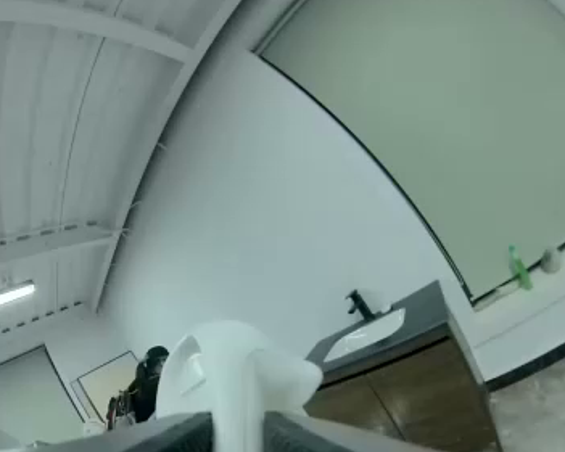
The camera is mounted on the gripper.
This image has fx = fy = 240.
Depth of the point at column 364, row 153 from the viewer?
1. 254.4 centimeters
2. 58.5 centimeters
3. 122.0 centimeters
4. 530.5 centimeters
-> 3. 122.0 centimeters
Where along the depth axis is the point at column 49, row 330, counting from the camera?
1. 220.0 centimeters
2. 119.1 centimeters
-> 1. 220.0 centimeters
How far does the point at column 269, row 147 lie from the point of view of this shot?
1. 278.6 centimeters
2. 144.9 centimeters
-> 2. 144.9 centimeters
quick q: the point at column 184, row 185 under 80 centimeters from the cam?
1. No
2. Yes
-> 1. No
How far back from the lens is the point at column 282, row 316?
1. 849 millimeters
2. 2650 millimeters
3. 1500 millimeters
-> 3. 1500 millimeters
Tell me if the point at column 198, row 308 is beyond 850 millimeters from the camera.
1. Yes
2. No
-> 1. Yes
